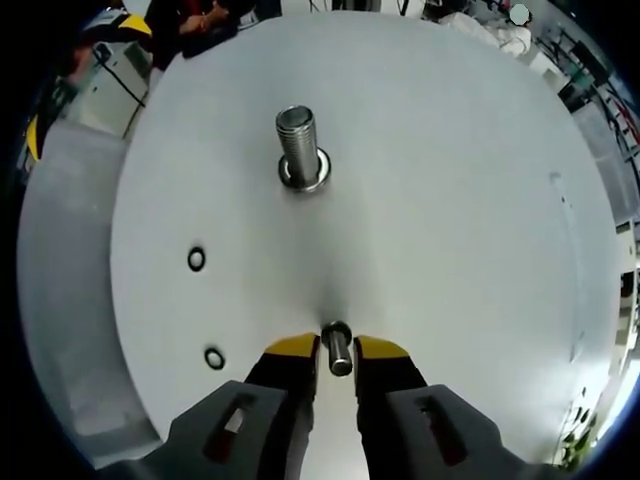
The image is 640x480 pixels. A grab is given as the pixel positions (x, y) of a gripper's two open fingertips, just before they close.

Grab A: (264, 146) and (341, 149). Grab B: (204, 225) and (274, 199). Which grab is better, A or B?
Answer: A

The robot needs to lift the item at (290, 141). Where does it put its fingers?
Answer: [[267, 138], [344, 162]]

